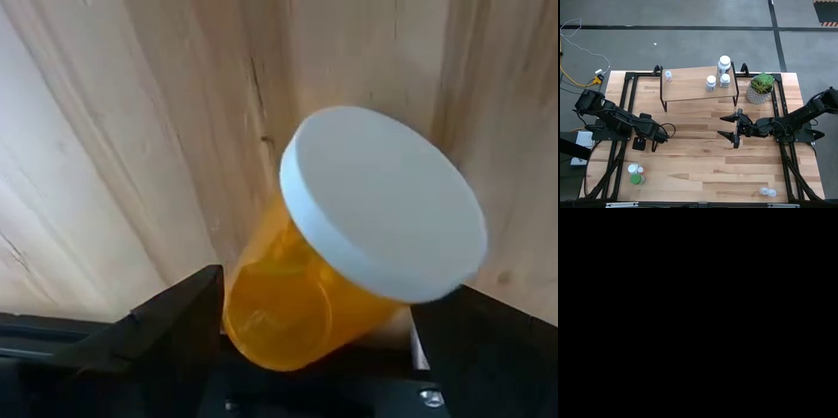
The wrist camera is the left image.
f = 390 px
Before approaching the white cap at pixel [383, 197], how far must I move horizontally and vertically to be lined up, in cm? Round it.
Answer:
right 1 centimeter / up 3 centimeters
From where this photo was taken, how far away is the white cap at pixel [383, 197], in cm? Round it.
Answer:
about 8 centimeters
